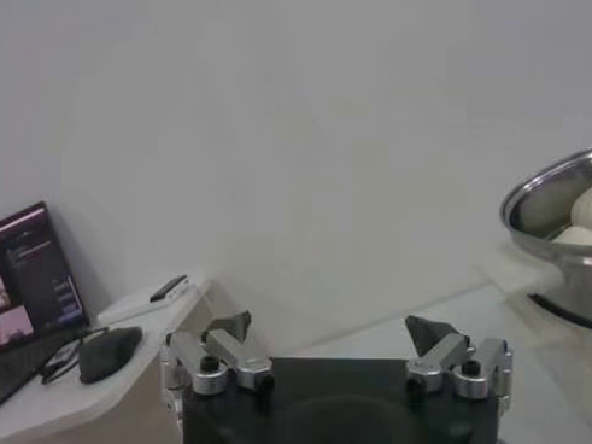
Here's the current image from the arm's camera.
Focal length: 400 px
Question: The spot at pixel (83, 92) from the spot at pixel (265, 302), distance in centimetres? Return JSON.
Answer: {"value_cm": 49.8}

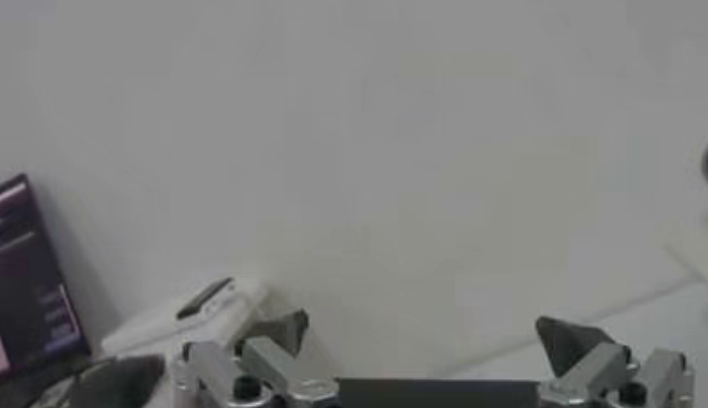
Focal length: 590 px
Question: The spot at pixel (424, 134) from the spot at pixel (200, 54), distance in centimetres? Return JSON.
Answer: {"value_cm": 28.6}

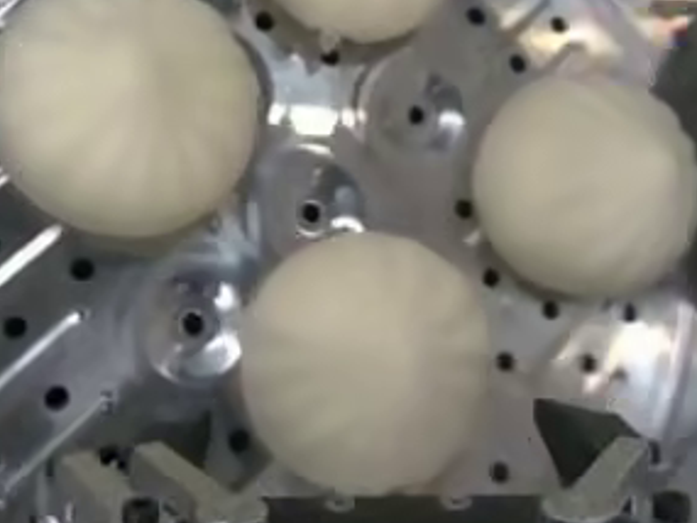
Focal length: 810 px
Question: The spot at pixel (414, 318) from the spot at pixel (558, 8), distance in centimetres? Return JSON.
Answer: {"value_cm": 14.6}

